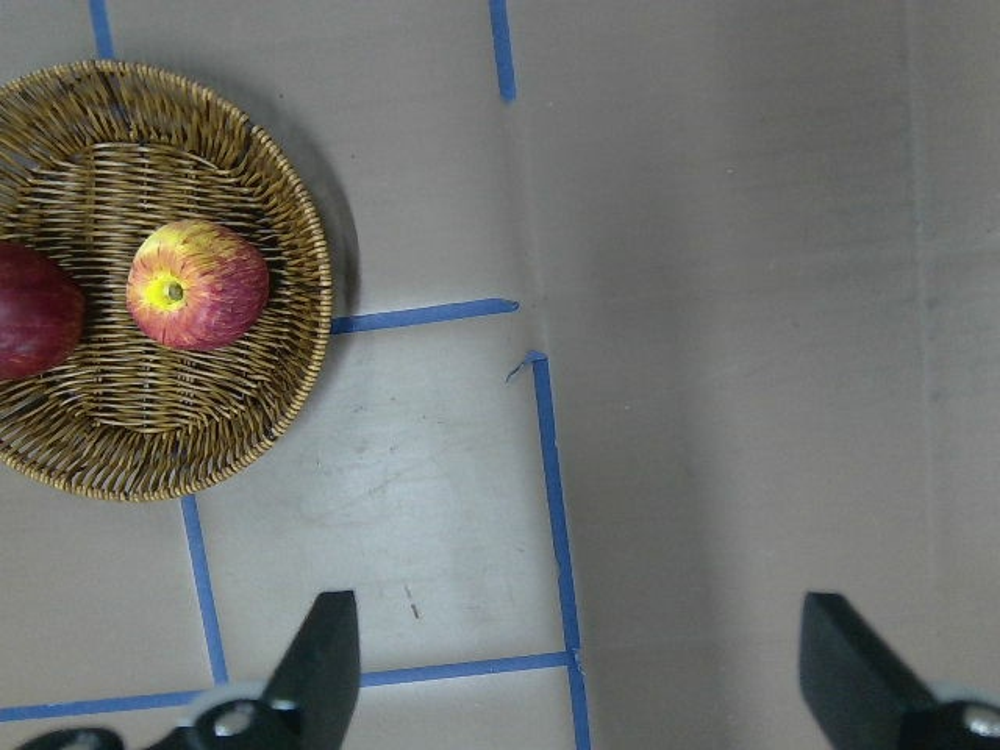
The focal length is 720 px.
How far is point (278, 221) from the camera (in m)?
0.43
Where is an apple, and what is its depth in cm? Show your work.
Position in the image: (196, 296)
Edge pixels: (197, 221), (197, 349)
Size in the image = 349 - 221 = 128 px
Actual size ≈ 7.1 cm
Depth = focal length · actual size / size in the image = 720 · 7.1 / 128 = 39.9 cm
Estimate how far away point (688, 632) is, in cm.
46.6
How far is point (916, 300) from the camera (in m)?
0.44
